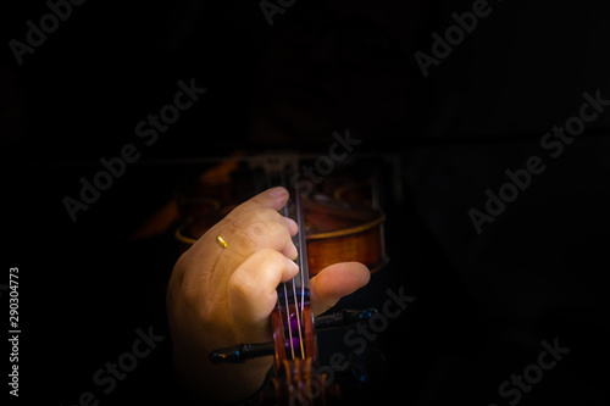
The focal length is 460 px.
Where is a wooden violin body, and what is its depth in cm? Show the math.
Pixel: (320, 232)
Edges: (183, 224), (383, 237)
Apparent size = √((383 - 183)² + (237 - 224)²) = 200 px
Real size ≈ 16.0 cm
Distance from the camera = focal length × real size / apparent size = 460 × 16.0 / 200 = 36.8 cm
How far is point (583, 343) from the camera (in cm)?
49.6
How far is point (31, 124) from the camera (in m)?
0.521
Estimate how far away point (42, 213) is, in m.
0.445
